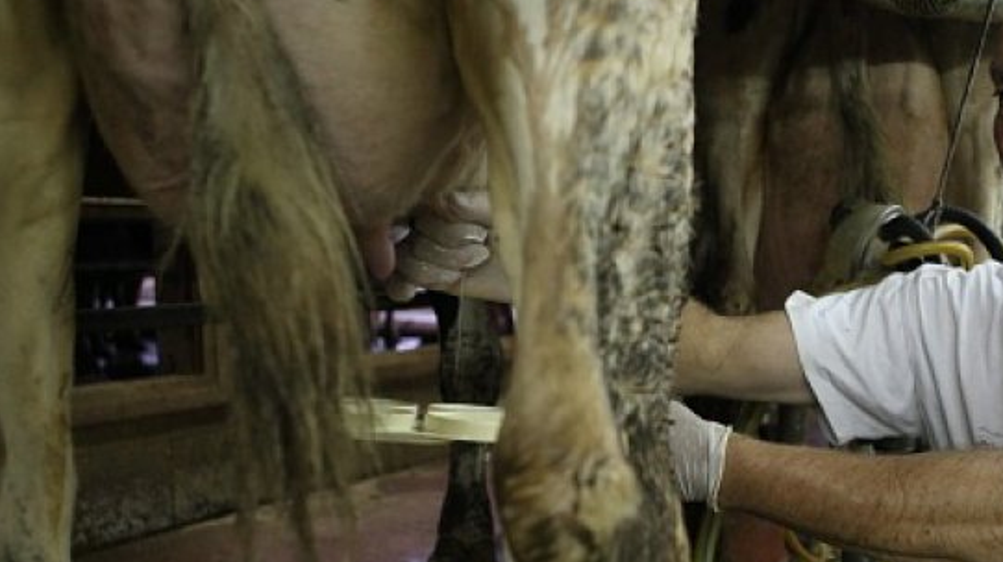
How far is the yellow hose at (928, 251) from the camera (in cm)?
210.5
